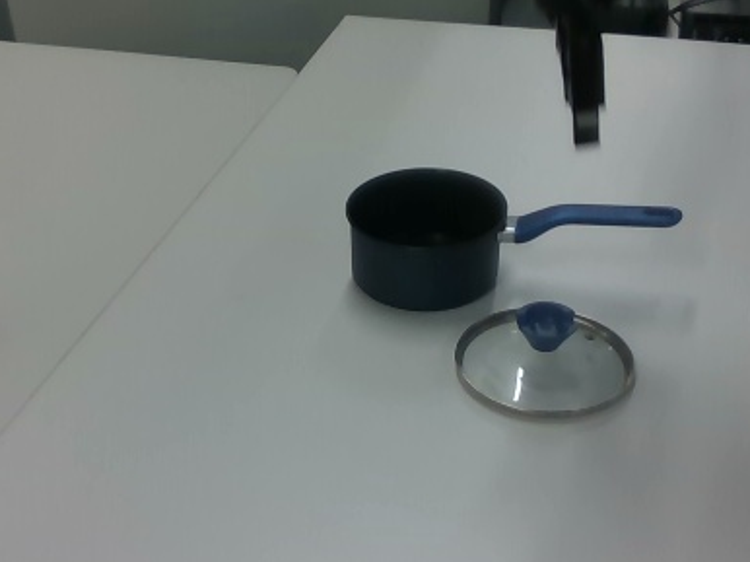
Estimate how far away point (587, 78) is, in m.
0.98
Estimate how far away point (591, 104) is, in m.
0.99
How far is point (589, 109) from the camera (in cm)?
99.7
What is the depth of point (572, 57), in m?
0.97
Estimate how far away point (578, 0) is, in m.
0.98
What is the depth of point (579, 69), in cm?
98.2
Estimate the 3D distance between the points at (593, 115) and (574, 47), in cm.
7.0
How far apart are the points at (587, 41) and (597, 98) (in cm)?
4.8
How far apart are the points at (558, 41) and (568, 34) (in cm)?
2.1
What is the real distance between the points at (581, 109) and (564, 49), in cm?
6.0
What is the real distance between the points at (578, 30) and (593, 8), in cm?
2.1
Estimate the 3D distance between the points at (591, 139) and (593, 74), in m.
0.07
